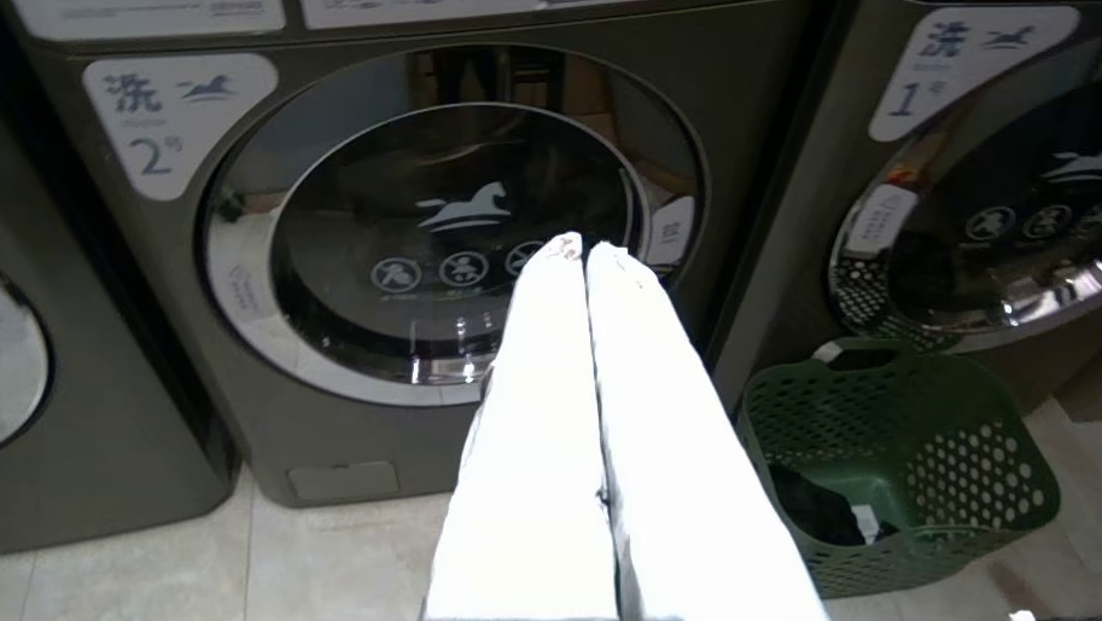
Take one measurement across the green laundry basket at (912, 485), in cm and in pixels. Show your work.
Real size ≈ 37.9 cm
Edge pixels: (839, 340), (956, 571)
Size in the image = √((956 − 839)² + (571 − 340)²) = 259 px
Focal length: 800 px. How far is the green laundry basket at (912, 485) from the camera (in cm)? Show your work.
Depth = focal length × real size ÷ size in the image = 800 × 37.9 ÷ 259 = 117.1 cm
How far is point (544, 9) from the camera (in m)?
0.637
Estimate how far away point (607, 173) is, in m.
0.814
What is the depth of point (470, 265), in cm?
88.8
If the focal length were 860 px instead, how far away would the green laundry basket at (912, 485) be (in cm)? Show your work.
Depth = focal length × real size ÷ size in the image = 860 × 37.9 ÷ 259 = 125.8 cm
